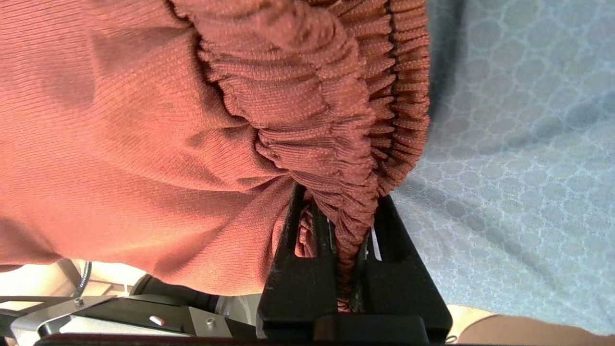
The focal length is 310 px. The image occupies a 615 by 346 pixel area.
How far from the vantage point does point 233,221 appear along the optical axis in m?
0.143

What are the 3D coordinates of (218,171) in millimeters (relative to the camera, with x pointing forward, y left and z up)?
(118, 34, 1)

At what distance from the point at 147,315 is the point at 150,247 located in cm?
29.2

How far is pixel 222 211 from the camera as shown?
0.142 m

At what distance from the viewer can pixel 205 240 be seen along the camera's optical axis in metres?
0.155

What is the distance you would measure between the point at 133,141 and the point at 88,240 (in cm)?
10.7

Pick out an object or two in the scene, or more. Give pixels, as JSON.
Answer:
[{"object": "ruffled waistband", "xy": [336, 119]}]

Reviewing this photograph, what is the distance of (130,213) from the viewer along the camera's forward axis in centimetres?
15.0

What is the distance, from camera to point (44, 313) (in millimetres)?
424

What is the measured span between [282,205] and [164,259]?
8.6 centimetres

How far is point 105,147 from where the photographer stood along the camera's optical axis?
117 millimetres

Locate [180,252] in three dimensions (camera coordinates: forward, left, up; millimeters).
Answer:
(165, 68, -41)

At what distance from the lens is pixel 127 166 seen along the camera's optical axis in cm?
12.2

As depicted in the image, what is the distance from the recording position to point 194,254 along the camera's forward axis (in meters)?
0.160

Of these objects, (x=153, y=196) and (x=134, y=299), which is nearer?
(x=153, y=196)

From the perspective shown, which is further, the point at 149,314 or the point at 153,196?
the point at 149,314

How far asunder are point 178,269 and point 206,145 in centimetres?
9.0
